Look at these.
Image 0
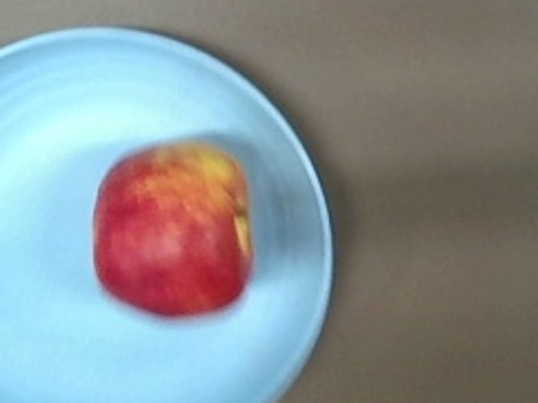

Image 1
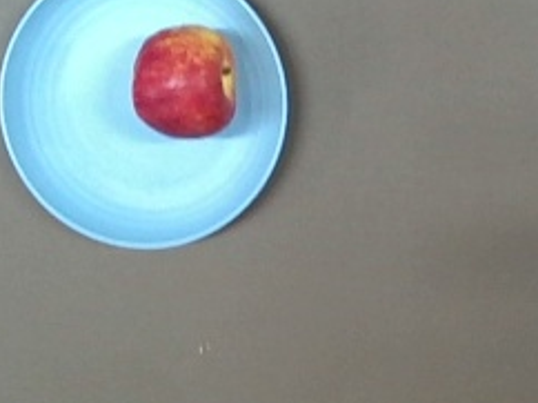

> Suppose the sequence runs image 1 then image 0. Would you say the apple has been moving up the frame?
no
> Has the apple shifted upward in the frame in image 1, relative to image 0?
yes
